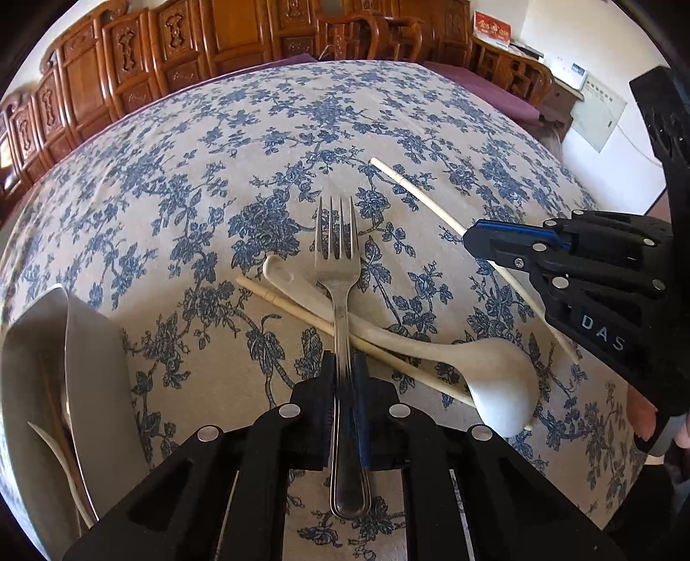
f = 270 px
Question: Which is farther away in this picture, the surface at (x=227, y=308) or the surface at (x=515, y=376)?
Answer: The surface at (x=227, y=308).

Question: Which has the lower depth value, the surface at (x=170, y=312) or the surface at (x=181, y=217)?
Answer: The surface at (x=170, y=312).

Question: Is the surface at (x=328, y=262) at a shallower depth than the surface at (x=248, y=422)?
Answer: No.

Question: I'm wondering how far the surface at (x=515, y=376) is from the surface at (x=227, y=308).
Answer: 0.159m.

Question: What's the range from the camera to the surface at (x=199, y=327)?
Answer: 0.135m.

